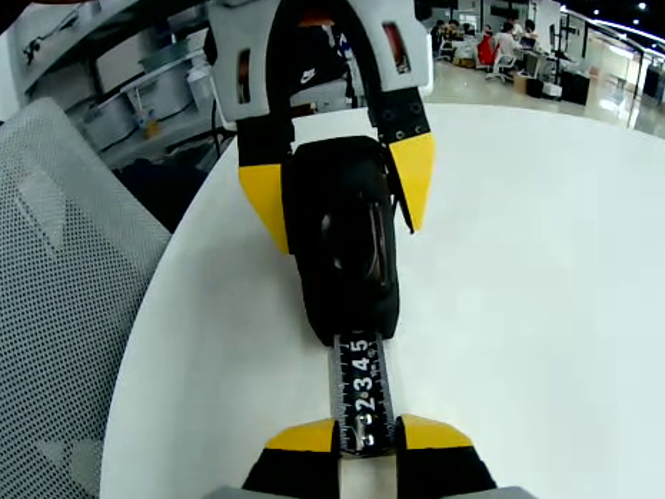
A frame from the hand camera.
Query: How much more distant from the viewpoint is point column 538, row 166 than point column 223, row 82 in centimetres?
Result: 14.9
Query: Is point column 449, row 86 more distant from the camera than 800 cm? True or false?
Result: false
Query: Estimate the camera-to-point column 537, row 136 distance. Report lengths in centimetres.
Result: 33.4
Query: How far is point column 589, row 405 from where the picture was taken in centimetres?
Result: 9.4
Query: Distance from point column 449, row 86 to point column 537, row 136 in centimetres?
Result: 378.0
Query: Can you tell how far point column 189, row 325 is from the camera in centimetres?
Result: 17.9
